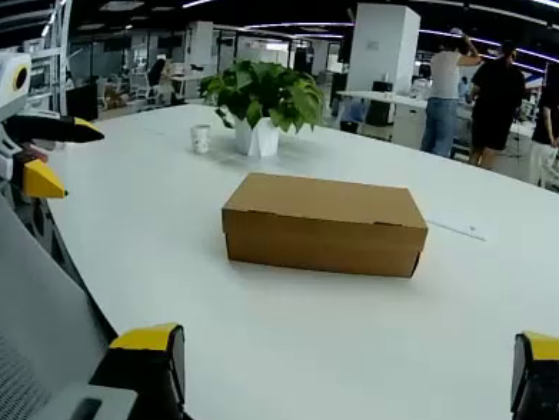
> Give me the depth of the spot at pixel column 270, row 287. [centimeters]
Estimated at 42.0 centimeters.
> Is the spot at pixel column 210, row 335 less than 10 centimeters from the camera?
Nope.
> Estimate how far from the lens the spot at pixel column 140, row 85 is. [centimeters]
That's 516.8 centimeters.
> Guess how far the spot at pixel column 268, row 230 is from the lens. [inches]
Maybe 17.0 inches.
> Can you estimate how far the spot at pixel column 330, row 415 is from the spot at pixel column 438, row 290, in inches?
Somewhere around 10.2 inches.
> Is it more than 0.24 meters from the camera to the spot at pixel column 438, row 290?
Yep.
